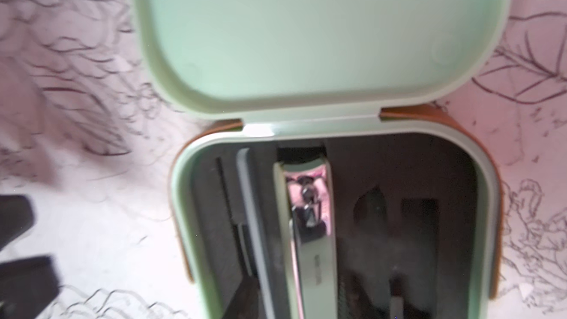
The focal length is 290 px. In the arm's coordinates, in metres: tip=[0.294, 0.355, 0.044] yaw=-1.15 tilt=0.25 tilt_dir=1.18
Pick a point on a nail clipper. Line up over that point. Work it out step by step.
Nail clipper: pixel (310, 256)
Going straight down, the gripper lands at: (304, 274)
Gap right in the picture: about 0.001 m
Gap up in the picture: about 0.007 m
Picture right, in the arm's axes = (cos(yaw), sin(yaw)) = (cos(-1.15), sin(-1.15)) = (0.408, -0.913)
Picture up, in the arm's axes = (-sin(yaw), cos(yaw)) = (0.913, 0.408)
Move = gap right * picture right + gap up * picture up = 0.001 * (0.408, -0.913) + 0.007 * (0.913, 0.408) = (0.007, 0.002) m
New position = tip + move = (0.294, 0.355) + (0.007, 0.002) = (0.301, 0.357) m
Distance to move = sqrt(0.007^2 + 0.002^2) = 0.007 m
Already lined up (within 0.02 m)? 0.007 < 0.02, so yes
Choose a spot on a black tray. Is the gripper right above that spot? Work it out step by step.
Black tray: pixel (456, 198)
Going straight down, the gripper lands at: (304, 274)
Gap right in the picture: about 0.048 m
Gap up in the picture: about 0.029 m
Picture right, in the arm's axes = (cos(yaw), sin(yaw)) = (cos(-1.15), sin(-1.15)) = (0.408, -0.913)
Picture up, in the arm's axes = (-sin(yaw), cos(yaw)) = (0.913, 0.408)
Move = gap right * picture right + gap up * picture up = 0.048 * (0.408, -0.913) + 0.029 * (0.913, 0.408) = (0.046, -0.032) m
New position = tip + move = (0.294, 0.355) + (0.046, -0.032) = (0.340, 0.323) m
Distance to move = sqrt(0.046^2 + (-0.032)^2) = 0.056 m
Lined up (within 0.02 m)? 0.056 >= 0.02, so no
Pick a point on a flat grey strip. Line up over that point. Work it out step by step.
Flat grey strip: pixel (253, 211)
Going straight down, the gripper lands at: (304, 274)
Gap right in the picture: about -0.020 m
Gap up in the picture: about 0.020 m
Picture right, in the arm's axes = (cos(yaw), sin(yaw)) = (cos(-1.15), sin(-1.15)) = (0.408, -0.913)
Picture up, in the arm's axes = (-sin(yaw), cos(yaw)) = (0.913, 0.408)
Move = gap right * picture right + gap up * picture up = -0.020 * (0.408, -0.913) + 0.020 * (0.913, 0.408) = (0.010, 0.026) m
New position = tip + move = (0.294, 0.355) + (0.010, 0.026) = (0.304, 0.381) m
Distance to move = sqrt(0.010^2 + 0.026^2) = 0.028 m
Already lined up (within 0.02 m)? 0.028 >= 0.02, so no
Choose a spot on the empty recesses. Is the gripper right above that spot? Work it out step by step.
Empty recesses: pixel (419, 233)
Going straight down, the gripper lands at: (304, 274)
Gap right in the picture: about 0.038 m
Gap up in the picture: about 0.015 m
Picture right, in the arm's axes = (cos(yaw), sin(yaw)) = (cos(-1.15), sin(-1.15)) = (0.408, -0.913)
Picture up, in the arm's axes = (-sin(yaw), cos(yaw)) = (0.913, 0.408)
Move = gap right * picture right + gap up * picture up = 0.038 * (0.408, -0.913) + 0.015 * (0.913, 0.408) = (0.029, -0.029) m
New position = tip + move = (0.294, 0.355) + (0.029, -0.029) = (0.323, 0.326) m
Distance to move = sqrt(0.029^2 + (-0.029)^2) = 0.041 m
Lined up (within 0.02 m)? 0.041 >= 0.02, so no
